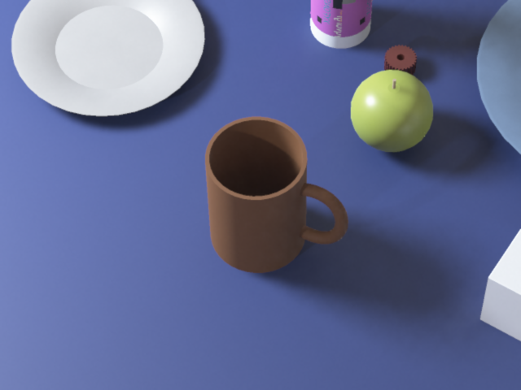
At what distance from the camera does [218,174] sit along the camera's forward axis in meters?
1.257

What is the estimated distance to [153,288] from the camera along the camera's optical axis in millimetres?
1265

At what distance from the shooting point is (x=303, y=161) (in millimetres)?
1205

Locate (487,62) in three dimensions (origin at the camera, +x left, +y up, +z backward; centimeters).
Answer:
(-18.8, 11.0, -135.9)

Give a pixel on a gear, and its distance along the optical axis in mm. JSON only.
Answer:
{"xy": [400, 59], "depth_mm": 1378}

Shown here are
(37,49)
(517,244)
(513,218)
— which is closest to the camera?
(517,244)

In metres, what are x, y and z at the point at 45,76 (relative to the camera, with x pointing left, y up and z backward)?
(0.179, 0.099, -1.368)

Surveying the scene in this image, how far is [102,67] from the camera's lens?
1.382 meters

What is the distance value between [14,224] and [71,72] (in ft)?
0.504

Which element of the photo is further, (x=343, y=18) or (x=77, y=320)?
(x=343, y=18)

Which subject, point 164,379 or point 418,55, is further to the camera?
point 418,55

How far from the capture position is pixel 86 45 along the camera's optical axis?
1395 millimetres

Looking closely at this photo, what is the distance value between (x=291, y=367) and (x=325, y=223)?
13.2cm

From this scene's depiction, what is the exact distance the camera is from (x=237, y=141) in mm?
1245

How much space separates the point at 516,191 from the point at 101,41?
0.374m

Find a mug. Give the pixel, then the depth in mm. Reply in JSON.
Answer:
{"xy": [259, 172], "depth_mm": 1285}

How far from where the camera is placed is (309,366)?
1.225 meters

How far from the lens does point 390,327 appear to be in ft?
4.078

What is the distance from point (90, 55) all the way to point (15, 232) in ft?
0.598
